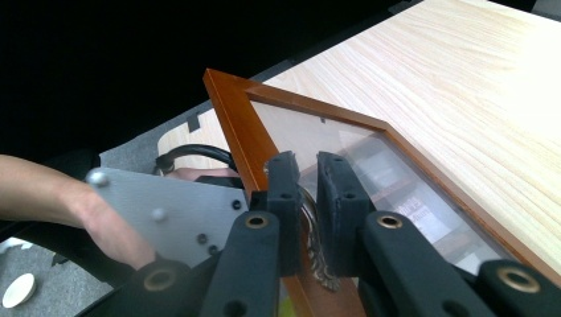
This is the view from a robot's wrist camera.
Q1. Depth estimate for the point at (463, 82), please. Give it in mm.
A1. 377 millimetres from the camera.

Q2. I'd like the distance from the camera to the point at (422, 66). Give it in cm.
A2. The depth is 42.1 centimetres.

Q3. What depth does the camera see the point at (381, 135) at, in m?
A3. Maybe 0.310 metres.

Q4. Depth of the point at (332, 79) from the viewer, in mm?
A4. It's roughly 471 millimetres from the lens.

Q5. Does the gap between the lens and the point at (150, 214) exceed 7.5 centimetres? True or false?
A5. True.

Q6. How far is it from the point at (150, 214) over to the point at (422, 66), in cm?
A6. Around 43.1 centimetres.

